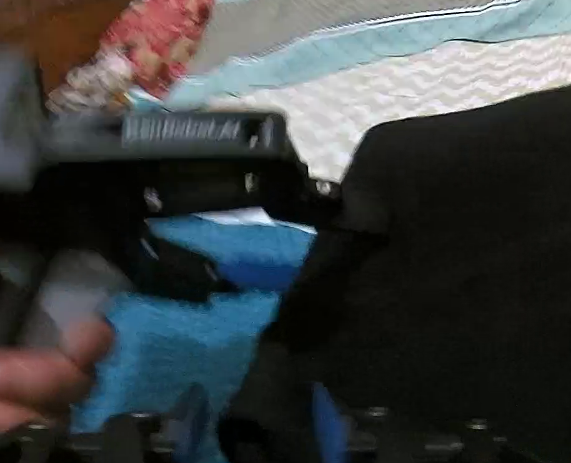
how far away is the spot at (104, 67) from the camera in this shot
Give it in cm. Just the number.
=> 111
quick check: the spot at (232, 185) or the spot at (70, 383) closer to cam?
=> spot at (70, 383)
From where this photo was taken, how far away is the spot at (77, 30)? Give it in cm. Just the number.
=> 121
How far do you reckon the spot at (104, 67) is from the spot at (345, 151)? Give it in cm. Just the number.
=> 93
